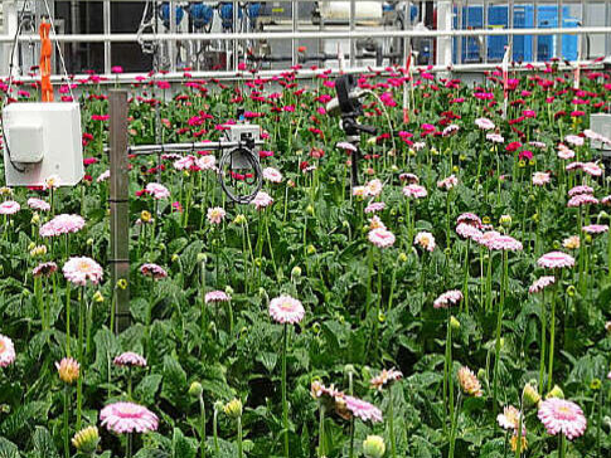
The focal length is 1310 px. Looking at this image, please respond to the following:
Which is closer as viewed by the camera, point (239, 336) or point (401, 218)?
point (239, 336)

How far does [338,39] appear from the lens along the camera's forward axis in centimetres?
1128

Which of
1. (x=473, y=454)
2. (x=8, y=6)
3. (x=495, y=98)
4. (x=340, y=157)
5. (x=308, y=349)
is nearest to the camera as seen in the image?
(x=473, y=454)

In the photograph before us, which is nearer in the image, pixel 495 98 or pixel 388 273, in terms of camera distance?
pixel 388 273

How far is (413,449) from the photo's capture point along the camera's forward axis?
7.23 feet

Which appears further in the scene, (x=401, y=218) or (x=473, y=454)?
(x=401, y=218)

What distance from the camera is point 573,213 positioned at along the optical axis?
4037 millimetres

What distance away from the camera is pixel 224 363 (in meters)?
2.65

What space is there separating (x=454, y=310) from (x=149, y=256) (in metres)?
0.82

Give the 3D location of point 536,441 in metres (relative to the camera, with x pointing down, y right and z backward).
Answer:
(0.35, 0.39, -2.22)

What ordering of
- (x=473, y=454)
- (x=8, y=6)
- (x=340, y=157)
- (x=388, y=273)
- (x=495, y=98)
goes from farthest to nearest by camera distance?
(x=8, y=6) → (x=495, y=98) → (x=340, y=157) → (x=388, y=273) → (x=473, y=454)

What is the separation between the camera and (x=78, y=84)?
7670mm

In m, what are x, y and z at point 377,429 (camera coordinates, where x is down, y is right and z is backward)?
(0.34, 0.12, -2.23)

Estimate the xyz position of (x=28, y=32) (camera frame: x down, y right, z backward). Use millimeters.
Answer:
(-1394, -1960, -9211)

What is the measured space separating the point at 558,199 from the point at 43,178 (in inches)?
78.9

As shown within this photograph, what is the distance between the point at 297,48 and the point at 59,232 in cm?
918

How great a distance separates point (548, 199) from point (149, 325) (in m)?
1.83

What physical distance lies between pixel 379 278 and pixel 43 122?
79cm

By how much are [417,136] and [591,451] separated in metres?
3.49

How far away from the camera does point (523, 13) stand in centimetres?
1522

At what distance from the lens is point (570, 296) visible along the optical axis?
3046mm

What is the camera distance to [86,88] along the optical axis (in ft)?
27.2

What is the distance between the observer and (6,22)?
8957mm
